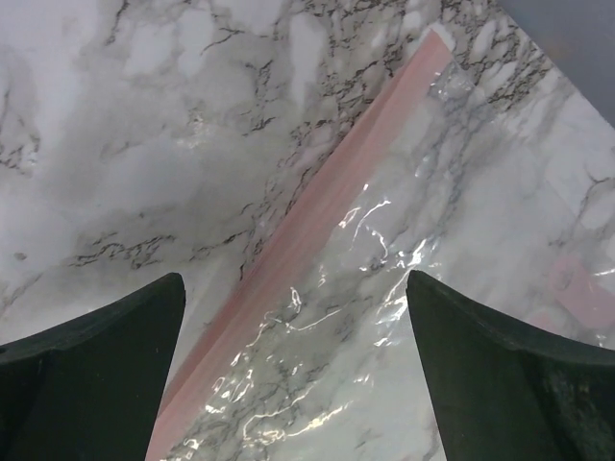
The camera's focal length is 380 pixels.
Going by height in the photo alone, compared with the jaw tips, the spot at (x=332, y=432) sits lower.
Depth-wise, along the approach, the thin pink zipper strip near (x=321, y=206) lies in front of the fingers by 5.0 cm.
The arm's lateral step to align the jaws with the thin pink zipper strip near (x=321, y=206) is 1.2 cm to the right.
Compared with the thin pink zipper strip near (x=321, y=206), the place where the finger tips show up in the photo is lower.
